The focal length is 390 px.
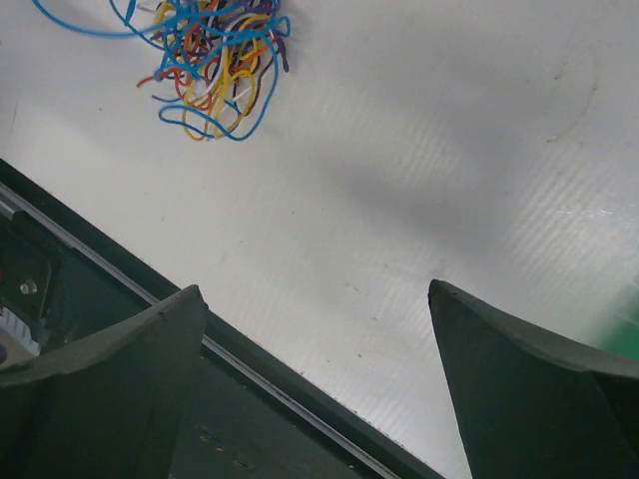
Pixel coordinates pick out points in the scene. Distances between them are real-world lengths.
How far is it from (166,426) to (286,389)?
18.5cm

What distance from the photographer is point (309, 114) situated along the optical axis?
0.232 metres

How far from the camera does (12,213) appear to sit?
1.131 feet

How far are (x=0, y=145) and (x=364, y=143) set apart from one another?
12.73 inches

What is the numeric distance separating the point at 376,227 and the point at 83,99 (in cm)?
24.1

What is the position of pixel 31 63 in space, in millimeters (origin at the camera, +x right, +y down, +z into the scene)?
(-226, -142, 301)

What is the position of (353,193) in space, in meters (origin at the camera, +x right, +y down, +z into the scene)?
(0.020, -0.031, 0.234)

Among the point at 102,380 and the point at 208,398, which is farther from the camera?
the point at 208,398

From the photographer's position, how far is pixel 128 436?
0.089m

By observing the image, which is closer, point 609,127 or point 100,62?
point 609,127

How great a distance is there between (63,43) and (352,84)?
22.6 centimetres

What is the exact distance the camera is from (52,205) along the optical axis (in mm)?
331

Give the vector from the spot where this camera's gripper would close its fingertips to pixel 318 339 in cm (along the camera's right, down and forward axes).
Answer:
(0.0, 4.7, 11.6)

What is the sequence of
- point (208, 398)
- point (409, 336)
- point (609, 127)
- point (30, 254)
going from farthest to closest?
point (30, 254), point (208, 398), point (409, 336), point (609, 127)

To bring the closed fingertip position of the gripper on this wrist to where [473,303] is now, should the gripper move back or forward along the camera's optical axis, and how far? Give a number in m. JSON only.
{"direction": "back", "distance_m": 0.033}

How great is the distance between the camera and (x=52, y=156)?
1.035 ft

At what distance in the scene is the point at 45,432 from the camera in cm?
6.3

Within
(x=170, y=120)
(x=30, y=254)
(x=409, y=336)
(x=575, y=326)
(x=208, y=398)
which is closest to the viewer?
(x=575, y=326)

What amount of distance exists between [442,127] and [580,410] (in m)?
0.172

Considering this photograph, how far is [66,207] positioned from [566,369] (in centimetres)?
36.7

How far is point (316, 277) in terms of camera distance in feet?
0.837

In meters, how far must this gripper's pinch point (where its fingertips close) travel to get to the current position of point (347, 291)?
0.102

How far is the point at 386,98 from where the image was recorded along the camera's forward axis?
215mm

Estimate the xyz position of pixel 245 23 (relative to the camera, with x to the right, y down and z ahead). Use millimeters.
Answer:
(-44, -128, 224)

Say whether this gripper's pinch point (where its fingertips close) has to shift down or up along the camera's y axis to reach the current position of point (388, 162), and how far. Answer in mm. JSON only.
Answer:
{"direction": "up", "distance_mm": 65}

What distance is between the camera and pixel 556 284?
20.6 cm

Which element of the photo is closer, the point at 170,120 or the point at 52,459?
the point at 52,459
